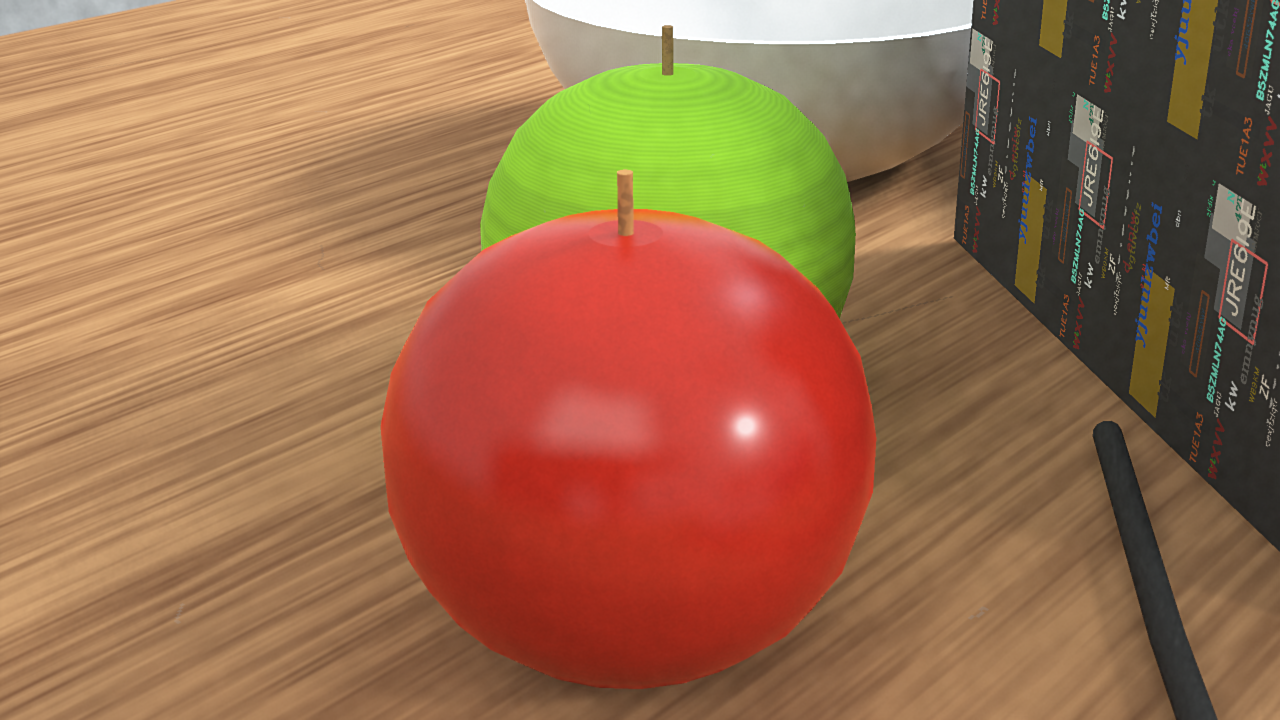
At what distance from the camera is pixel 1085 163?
0.371 m

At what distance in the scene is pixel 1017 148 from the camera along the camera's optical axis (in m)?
0.407

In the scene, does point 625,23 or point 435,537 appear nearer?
point 435,537

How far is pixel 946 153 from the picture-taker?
527 millimetres

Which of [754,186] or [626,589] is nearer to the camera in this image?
[626,589]

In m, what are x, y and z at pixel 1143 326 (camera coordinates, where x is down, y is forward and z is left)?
(-0.007, 0.351, -0.111)

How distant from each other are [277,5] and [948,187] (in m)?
0.365

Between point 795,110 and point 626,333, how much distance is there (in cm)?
12.2

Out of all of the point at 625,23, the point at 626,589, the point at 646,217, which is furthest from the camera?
the point at 625,23

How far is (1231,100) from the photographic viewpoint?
308 millimetres

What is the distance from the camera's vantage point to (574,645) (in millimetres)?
241

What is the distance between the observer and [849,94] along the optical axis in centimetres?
44.1

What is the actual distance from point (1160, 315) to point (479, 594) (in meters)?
0.176

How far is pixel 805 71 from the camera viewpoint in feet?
1.425

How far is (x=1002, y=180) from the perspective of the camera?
16.45 inches

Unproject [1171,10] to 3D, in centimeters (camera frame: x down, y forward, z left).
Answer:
(-7.2, 32.6, -10.9)

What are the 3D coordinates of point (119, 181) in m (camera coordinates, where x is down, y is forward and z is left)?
(-0.057, 0.509, 0.167)

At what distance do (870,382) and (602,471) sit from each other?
15.9cm

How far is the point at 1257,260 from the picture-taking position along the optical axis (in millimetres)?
304

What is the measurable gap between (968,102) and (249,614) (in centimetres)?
24.7

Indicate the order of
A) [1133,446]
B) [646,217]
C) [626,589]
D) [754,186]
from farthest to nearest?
[1133,446] > [754,186] > [646,217] > [626,589]

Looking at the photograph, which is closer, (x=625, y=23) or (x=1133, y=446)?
(x=1133, y=446)

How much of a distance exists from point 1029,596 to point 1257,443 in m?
0.058
